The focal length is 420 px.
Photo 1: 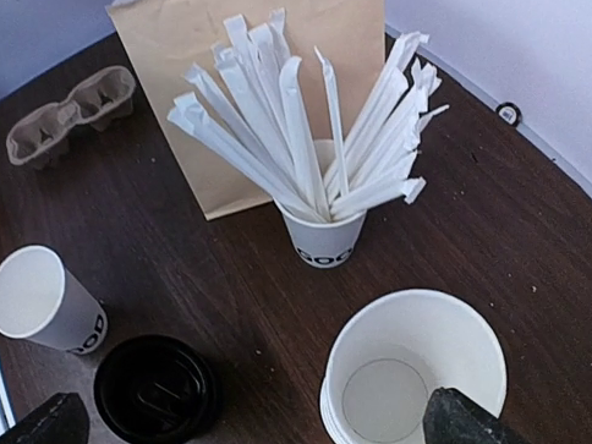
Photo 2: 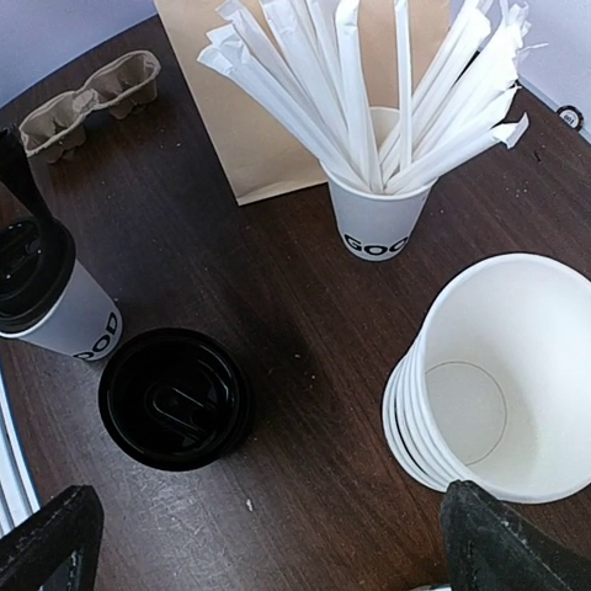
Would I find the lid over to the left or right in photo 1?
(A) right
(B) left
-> B
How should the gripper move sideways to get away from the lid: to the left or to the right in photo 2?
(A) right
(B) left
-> A
